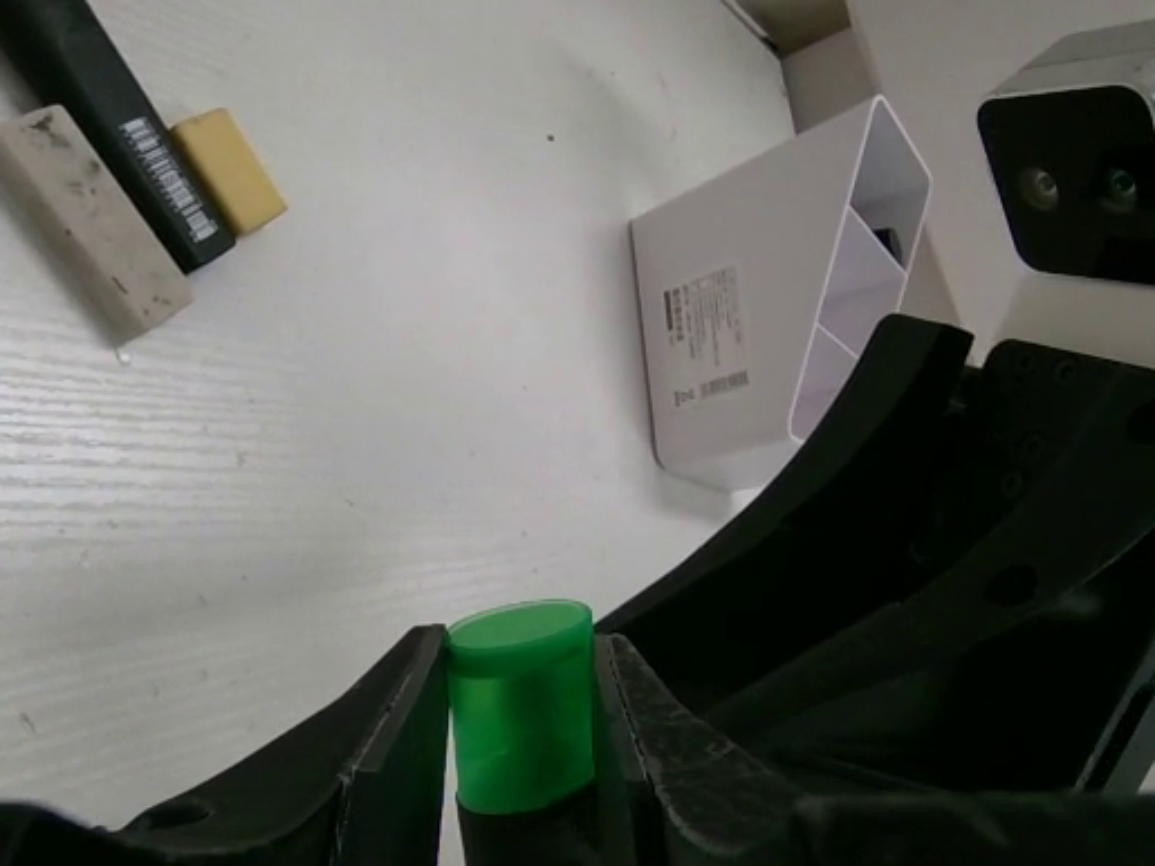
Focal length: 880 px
The breadth of the grey eraser block located at (41, 155) is about 2.3 centimeters.
The straight-line distance between the grey eraser block located at (41, 155) and the green-capped black marker located at (519, 671) is 17.5 centimeters.
Comparing how far the green-capped black marker located at (519, 671) and the grey eraser block located at (41, 155) are from the camera, the nearer is the green-capped black marker.
